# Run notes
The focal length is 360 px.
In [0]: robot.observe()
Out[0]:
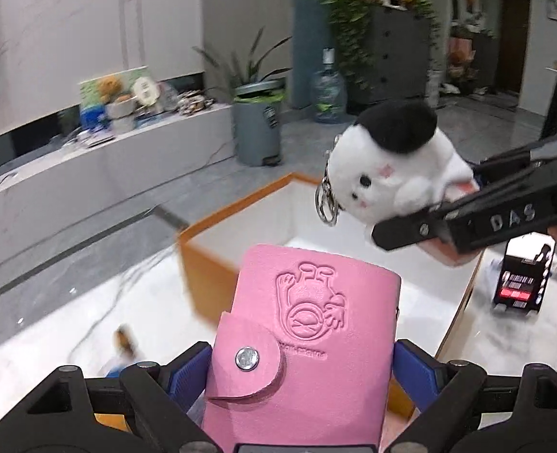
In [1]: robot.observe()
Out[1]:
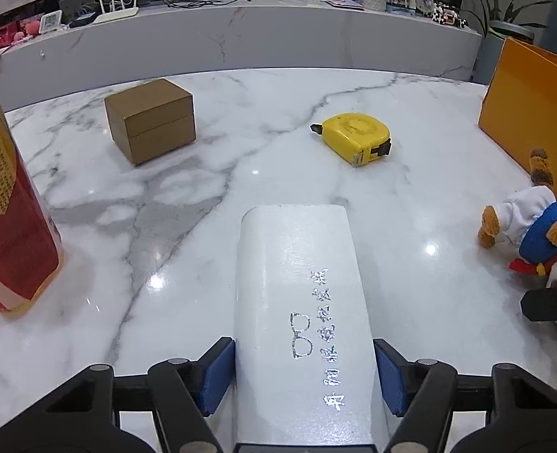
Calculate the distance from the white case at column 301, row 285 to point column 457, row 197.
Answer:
0.2 m
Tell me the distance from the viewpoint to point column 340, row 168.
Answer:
0.3 m
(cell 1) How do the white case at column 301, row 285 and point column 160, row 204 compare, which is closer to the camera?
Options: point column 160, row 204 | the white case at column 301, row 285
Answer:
the white case at column 301, row 285
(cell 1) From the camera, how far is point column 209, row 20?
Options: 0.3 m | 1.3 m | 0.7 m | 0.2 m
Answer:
1.3 m
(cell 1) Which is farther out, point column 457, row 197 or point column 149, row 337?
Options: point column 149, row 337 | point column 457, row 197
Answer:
point column 457, row 197
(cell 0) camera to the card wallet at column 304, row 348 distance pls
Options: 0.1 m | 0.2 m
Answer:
0.1 m
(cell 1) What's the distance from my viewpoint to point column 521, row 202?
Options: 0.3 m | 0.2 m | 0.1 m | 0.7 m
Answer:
0.2 m
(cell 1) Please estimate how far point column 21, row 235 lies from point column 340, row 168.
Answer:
0.2 m
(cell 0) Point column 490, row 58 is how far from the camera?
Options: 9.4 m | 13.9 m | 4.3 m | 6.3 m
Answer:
4.3 m
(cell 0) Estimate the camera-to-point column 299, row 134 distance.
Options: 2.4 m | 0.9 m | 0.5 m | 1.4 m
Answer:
2.4 m
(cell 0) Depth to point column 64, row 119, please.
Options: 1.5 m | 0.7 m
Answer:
1.5 m
